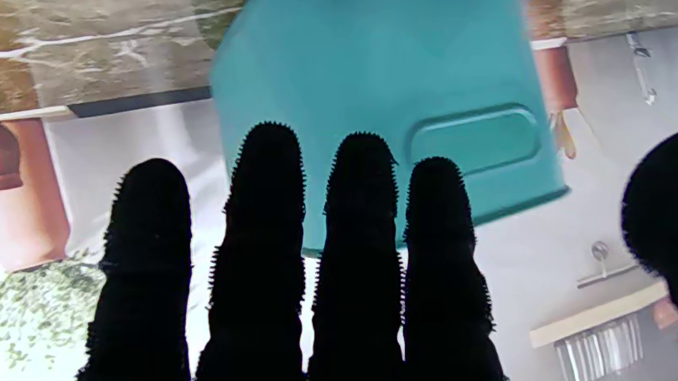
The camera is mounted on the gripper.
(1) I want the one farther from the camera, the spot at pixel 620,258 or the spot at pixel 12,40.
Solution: spot at pixel 620,258
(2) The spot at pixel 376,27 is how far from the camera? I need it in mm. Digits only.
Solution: 209
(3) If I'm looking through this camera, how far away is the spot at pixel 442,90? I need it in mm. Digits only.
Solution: 214
